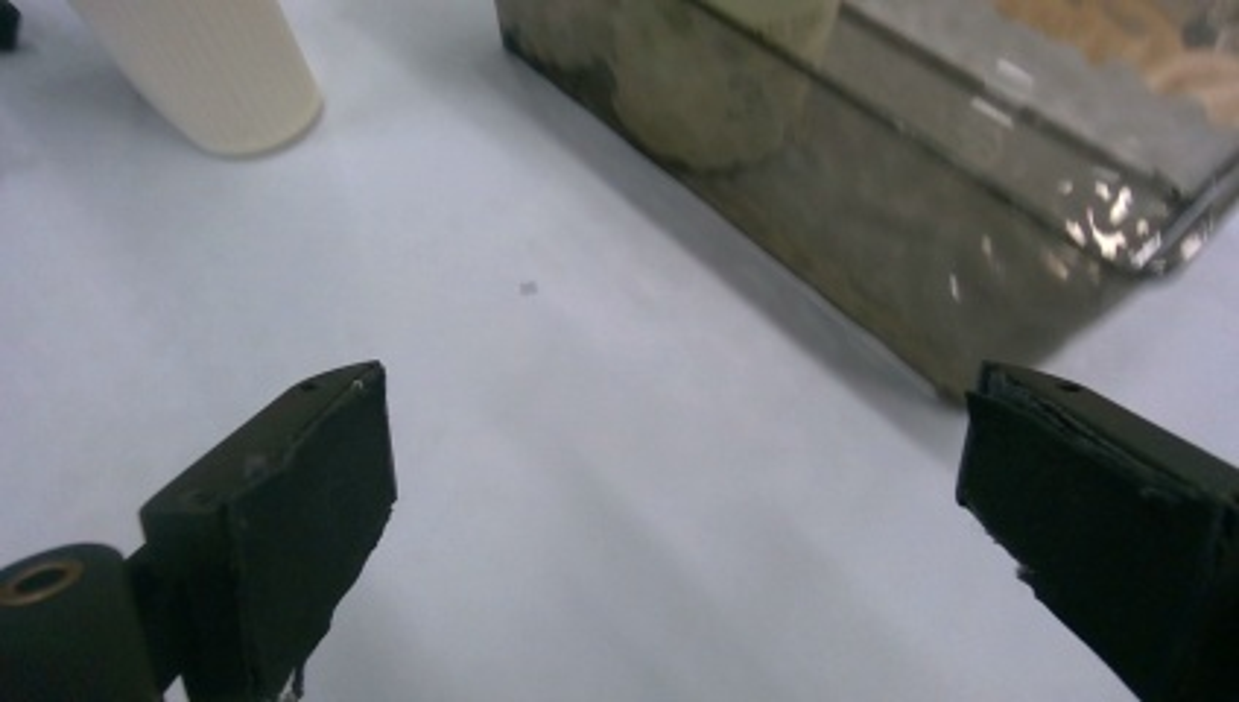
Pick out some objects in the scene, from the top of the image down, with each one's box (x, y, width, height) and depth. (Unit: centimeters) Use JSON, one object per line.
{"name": "white cup", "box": [70, 0, 251, 155], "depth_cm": 23.2}
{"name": "clear plastic container", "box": [497, 0, 742, 398], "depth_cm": 15.0}

